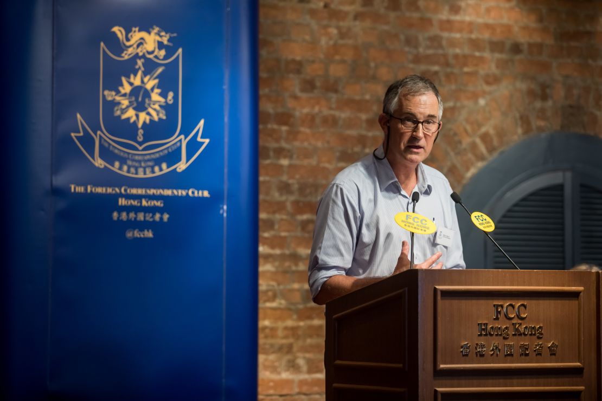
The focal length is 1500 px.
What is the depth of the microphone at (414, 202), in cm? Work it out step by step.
Edge pixels: (415, 191), (413, 267)
True span across the line of sight ≈ 23.2 cm
Span in pixels = √((415 - 413)² + (267 - 191)²) = 76 px
Distance from the camera = focal length · true span / span in pixels = 1500 · 23.2 / 76 = 457.9 cm
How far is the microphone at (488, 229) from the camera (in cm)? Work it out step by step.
Edge pixels: (451, 193), (520, 269)
True span across the line of sight ≈ 32.4 cm
Span in pixels = √((520 - 451)² + (269 - 193)²) = 103 px
Distance from the camera = focal length · true span / span in pixels = 1500 · 32.4 / 103 = 471.8 cm
